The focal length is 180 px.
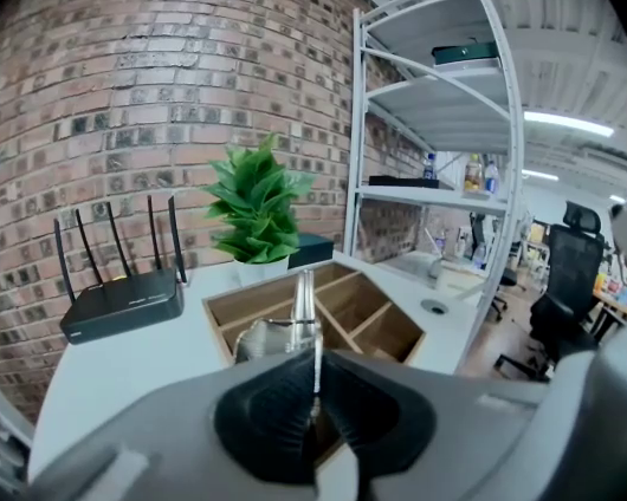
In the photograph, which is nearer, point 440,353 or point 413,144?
point 440,353

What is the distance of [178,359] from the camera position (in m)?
0.19

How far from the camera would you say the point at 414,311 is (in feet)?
1.09

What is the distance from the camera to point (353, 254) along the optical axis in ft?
2.65

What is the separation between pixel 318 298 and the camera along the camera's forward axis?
195mm

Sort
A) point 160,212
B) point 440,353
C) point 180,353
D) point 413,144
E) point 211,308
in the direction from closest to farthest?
point 211,308 < point 180,353 < point 440,353 < point 160,212 < point 413,144

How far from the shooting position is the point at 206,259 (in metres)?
0.50

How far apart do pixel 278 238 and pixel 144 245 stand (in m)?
0.41

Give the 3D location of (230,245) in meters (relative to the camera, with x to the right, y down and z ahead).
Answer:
(-0.145, -0.011, 0.294)

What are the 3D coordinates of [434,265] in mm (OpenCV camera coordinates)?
(635, 70, 830)

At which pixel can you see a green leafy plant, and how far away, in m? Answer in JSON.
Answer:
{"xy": [257, 213], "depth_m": 0.271}

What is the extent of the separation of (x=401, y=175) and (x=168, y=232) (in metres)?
1.22

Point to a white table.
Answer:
[125, 369]

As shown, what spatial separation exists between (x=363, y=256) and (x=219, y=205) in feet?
2.79

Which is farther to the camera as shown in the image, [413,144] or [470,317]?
[413,144]

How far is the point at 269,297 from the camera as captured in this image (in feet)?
0.66

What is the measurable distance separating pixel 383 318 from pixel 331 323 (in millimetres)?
88

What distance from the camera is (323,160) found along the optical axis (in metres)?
0.67

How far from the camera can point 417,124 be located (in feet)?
2.67
